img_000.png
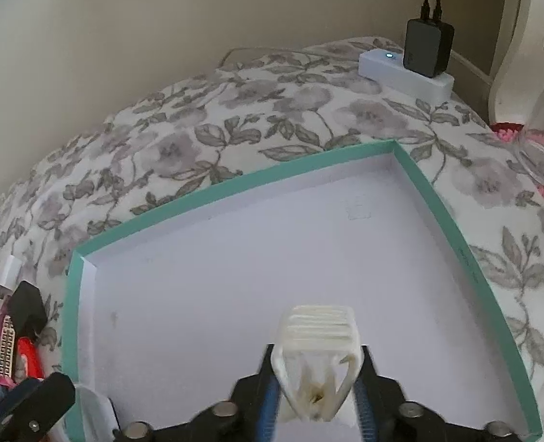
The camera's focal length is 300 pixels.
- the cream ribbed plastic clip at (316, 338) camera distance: 9.3 cm.
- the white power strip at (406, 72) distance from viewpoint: 29.4 cm.
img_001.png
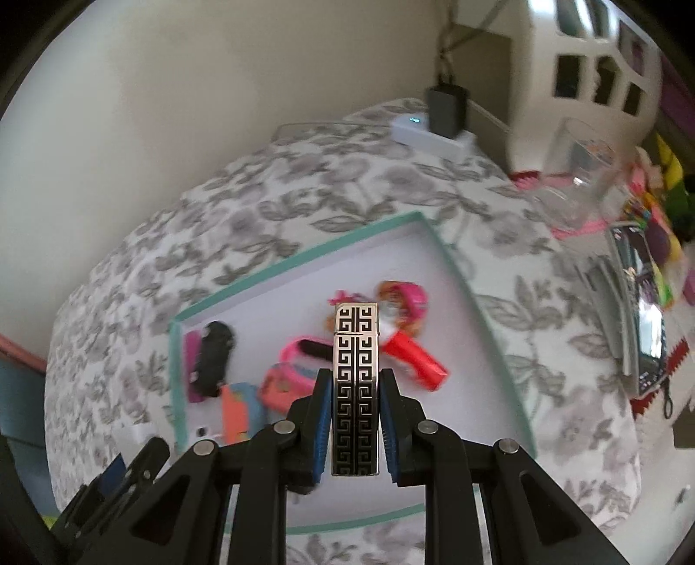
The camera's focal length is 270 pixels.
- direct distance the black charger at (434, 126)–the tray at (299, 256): 24.0 cm.
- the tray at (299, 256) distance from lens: 24.8 cm.
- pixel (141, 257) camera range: 38.8 cm.
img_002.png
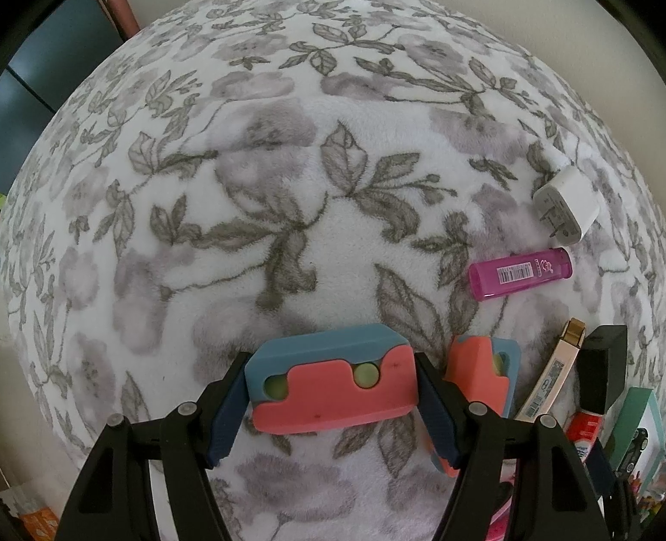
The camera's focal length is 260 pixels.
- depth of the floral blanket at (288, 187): 13.6 cm.
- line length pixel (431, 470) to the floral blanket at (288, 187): 17.3 cm.
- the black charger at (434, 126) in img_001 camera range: 27.3 cm.
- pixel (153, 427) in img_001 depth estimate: 24.2 cm.
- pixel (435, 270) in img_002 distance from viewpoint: 12.7 cm.
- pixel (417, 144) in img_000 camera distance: 25.5 cm.
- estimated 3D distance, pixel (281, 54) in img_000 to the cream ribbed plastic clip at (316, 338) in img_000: 46.1 cm.
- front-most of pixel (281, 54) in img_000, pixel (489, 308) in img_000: Pixel (489, 308) in img_000.
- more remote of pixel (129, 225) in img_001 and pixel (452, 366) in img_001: Pixel (129, 225) in img_001.
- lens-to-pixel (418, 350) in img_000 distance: 15.0 cm.
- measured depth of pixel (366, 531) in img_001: 16.0 cm.
